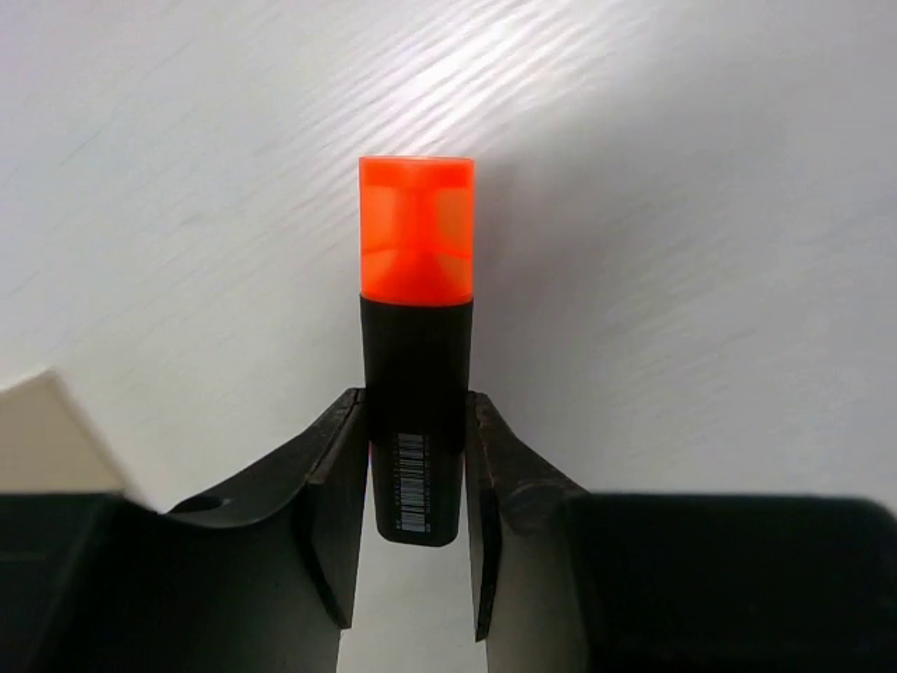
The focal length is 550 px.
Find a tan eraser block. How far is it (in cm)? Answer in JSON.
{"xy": [51, 454], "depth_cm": 22.9}
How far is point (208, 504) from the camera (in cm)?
7.3
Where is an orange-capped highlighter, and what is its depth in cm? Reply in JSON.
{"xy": [415, 196], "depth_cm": 11.6}
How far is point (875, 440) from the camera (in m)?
0.187
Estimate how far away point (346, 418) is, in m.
0.120
